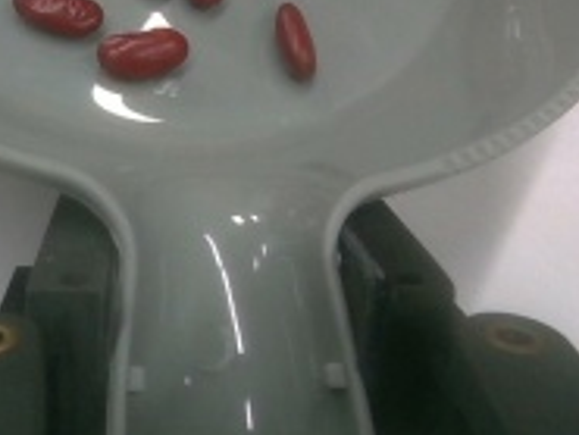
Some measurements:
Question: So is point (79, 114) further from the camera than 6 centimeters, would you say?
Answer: yes

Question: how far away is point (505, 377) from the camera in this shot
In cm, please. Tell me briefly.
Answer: Estimated at 6.9 centimeters.

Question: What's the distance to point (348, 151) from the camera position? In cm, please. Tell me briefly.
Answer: The depth is 11.1 centimeters.

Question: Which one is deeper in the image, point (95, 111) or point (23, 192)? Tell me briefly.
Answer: Point (23, 192), by depth.

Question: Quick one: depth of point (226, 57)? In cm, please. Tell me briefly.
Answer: 12.2 centimeters.

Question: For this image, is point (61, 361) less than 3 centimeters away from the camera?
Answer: no

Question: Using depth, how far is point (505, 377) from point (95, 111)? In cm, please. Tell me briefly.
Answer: ~6.8 centimeters

